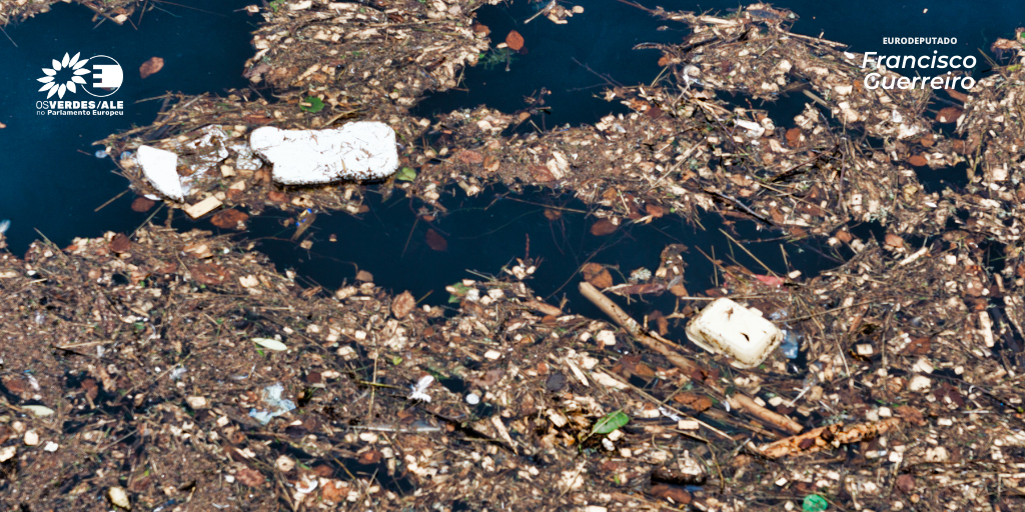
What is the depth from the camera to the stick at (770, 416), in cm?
265.8
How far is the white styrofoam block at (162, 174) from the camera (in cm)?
302.0
